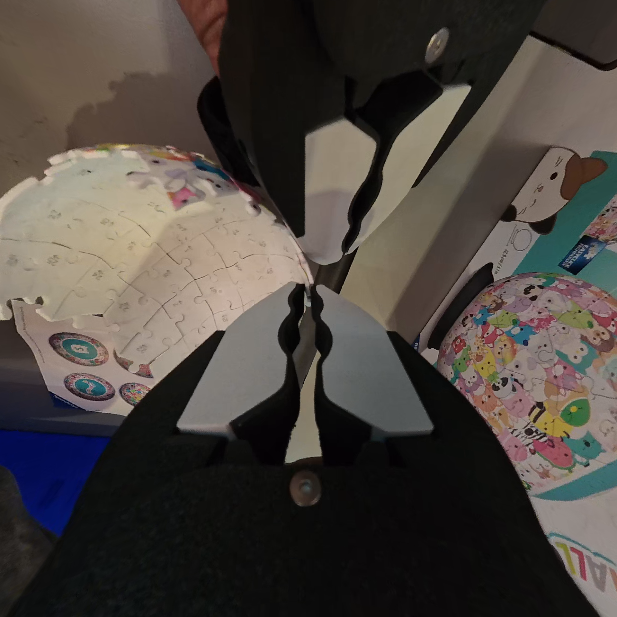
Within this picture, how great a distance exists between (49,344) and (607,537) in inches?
14.67

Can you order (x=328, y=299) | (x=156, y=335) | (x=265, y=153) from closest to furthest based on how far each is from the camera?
(x=265, y=153)
(x=328, y=299)
(x=156, y=335)

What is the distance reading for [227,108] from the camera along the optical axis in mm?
61

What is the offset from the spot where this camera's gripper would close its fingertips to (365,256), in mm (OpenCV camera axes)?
(43, -28, 50)

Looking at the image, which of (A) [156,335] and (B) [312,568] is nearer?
(B) [312,568]

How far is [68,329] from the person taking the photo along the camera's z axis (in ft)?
0.716

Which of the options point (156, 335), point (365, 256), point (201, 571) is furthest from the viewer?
point (365, 256)

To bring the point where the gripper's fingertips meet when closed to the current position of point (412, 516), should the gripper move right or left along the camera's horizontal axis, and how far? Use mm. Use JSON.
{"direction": "right", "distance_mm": 19}

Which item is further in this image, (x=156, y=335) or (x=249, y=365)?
(x=156, y=335)

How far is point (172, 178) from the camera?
9.8cm

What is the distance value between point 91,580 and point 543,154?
251mm

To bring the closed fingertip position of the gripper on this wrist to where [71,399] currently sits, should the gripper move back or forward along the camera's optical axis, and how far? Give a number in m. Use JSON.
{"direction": "forward", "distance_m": 0.133}

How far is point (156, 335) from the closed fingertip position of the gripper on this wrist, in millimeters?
104

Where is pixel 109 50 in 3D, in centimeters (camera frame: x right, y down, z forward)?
(-9.5, -12.3, 12.3)

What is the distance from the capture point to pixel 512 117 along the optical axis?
0.146 m

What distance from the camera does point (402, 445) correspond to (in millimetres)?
60

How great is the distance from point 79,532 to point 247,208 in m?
0.103

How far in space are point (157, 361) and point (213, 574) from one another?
0.152 meters

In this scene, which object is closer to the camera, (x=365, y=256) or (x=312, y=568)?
(x=312, y=568)

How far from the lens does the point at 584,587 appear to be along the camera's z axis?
10.3 centimetres

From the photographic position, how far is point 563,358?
126 millimetres

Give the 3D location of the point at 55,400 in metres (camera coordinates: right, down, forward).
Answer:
(-0.270, 0.098, 0.276)

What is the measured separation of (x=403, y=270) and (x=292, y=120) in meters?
0.162

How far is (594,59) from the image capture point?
0.132 metres

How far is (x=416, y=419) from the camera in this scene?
0.216 ft

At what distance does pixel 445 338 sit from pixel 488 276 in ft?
0.185

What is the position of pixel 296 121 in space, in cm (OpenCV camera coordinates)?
(-0.3, -4.3, 6.0)
